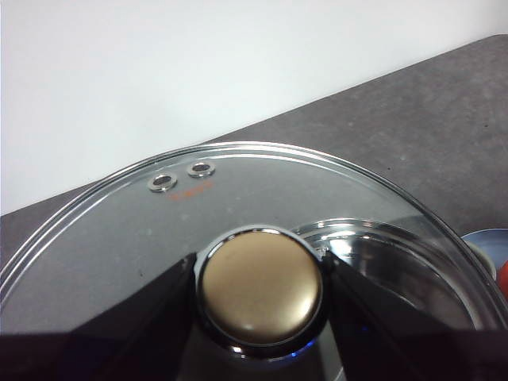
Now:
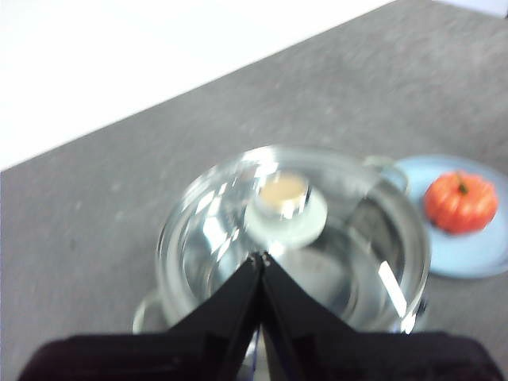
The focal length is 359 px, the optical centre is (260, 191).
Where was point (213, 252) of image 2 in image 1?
hidden
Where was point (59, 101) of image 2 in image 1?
[144, 126]
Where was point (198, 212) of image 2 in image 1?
hidden
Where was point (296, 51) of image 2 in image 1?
[373, 88]
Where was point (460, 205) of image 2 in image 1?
out of view
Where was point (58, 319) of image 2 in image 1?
hidden
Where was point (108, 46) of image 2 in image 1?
[193, 78]
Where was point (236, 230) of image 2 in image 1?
hidden
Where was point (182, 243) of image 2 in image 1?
hidden
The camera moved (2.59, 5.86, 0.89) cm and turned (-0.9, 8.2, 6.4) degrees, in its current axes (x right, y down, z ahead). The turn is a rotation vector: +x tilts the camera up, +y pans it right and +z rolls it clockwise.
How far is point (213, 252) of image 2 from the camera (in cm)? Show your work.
Match in image 1: hidden, so can't triangulate
Depth by eye ≈ 39.8 cm
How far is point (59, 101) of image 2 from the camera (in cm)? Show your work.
Match in image 1: (144, 126)
Lens distortion: small
With the camera's turn undone = (144, 126) rotated by (0.9, -8.2, -6.4) degrees = (76, 133)
Disparity in y = 133 - 101 = 32 px
Pixels from centre = 133 - 191 = -58 px
Depth = (focal length · move down - pixels from centre · move ahead) / disparity = (359 · 5.86 - (-58) · 0.89) / 32 = (2103.74 - (-51.62)) / 32 = 2155.36 / 32 = 67.4 cm
